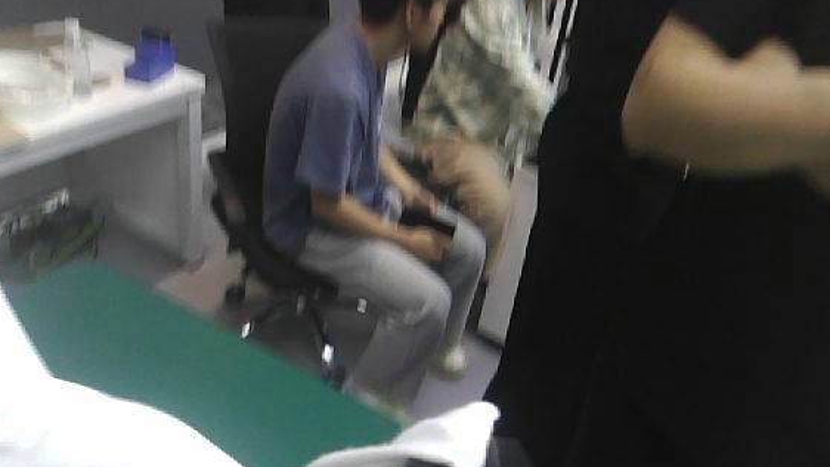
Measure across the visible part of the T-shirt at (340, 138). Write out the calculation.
True size ≈ 23.9 cm
Opposite edges: (269, 138), (380, 138)
Size in pixels = 380 - 269 = 111 px
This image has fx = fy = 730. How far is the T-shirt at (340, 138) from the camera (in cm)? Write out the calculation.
Distance = focal length · true size / size in pixels = 730 · 23.9 / 111 = 157.2 cm
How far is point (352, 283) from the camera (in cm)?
173.7
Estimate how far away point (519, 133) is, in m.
2.083
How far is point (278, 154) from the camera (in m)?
1.603
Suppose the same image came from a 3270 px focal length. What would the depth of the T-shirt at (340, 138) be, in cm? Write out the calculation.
Distance = focal length · true size / size in pixels = 3270 · 23.9 / 111 = 704.1 cm
